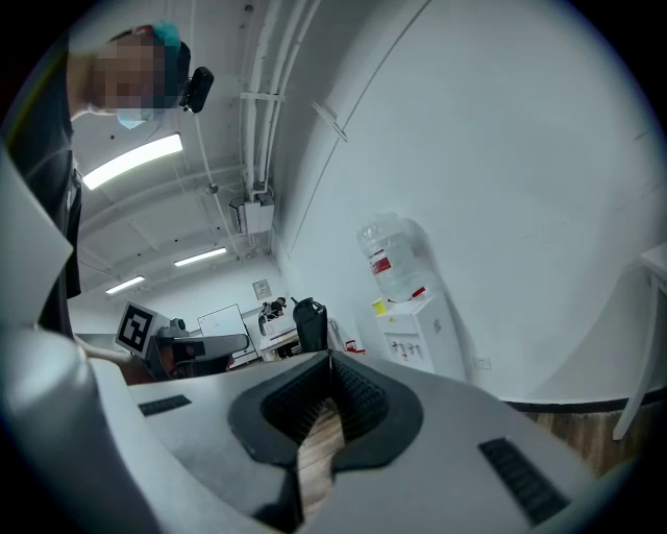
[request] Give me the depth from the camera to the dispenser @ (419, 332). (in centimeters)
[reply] 62 cm
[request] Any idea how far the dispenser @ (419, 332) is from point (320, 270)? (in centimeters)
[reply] 162 cm
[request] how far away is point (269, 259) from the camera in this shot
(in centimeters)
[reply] 463 cm
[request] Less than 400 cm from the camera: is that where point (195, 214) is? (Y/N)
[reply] Y
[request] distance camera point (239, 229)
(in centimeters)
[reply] 280 cm
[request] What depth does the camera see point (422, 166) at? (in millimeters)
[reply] 641 mm
